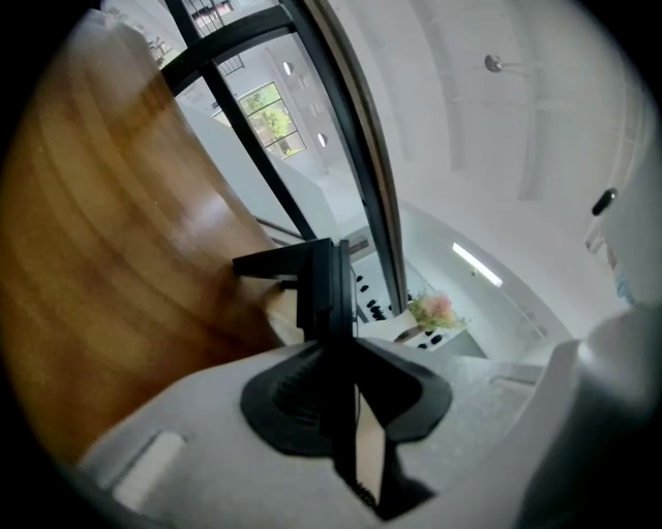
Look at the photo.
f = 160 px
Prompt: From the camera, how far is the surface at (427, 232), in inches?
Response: 157 in

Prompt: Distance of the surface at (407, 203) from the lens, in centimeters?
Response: 253 cm

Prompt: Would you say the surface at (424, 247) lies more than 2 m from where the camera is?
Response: yes

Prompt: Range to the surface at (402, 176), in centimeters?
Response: 329 cm

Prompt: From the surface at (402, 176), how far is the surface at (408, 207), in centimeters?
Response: 134 cm

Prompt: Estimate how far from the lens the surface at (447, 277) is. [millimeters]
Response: 3337 mm

